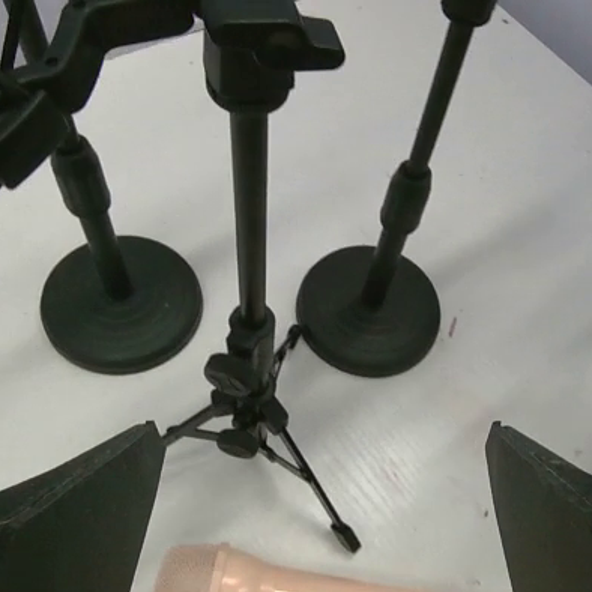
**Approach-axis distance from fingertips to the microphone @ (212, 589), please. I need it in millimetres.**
27 mm

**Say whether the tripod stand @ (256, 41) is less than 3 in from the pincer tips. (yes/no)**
No

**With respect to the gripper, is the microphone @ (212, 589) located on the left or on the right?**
Left

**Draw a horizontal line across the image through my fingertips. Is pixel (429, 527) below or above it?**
Below

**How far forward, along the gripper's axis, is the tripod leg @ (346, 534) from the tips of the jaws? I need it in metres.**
0.071 m

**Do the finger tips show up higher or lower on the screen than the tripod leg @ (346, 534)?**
Higher

